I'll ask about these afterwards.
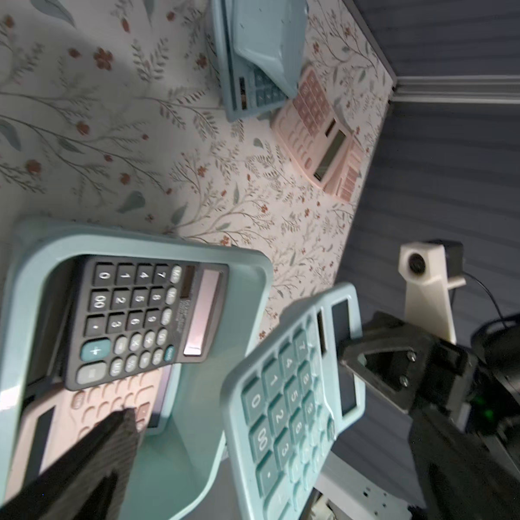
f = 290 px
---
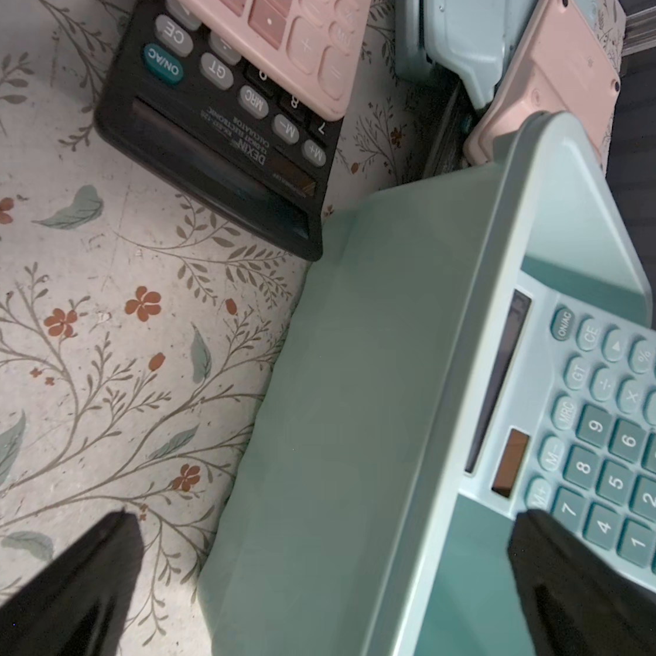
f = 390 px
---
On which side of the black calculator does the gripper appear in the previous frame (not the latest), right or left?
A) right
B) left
A) right
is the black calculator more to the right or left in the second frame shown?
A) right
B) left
B) left
